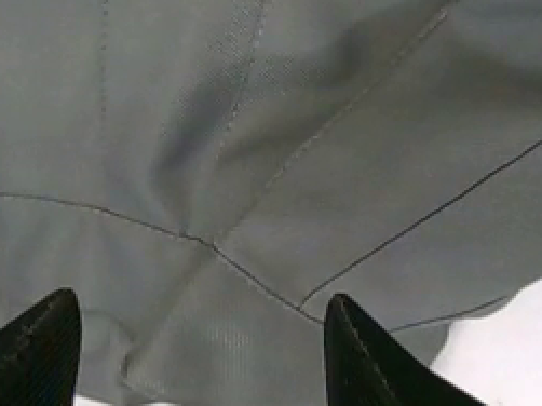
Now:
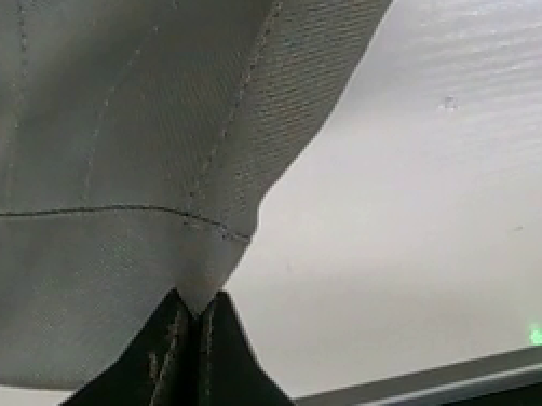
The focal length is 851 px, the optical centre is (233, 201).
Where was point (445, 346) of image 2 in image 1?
out of view
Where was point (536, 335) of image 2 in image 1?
out of view
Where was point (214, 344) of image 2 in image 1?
on the gripper
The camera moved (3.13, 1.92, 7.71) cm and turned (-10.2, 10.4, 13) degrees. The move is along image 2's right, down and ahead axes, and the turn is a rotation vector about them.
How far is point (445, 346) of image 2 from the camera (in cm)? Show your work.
In image 1: out of view, so can't triangulate
Depth by eye ≈ 30.2 cm
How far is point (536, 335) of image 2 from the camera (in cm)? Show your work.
In image 1: out of view, so can't triangulate
Depth by eye ≈ 30.4 cm
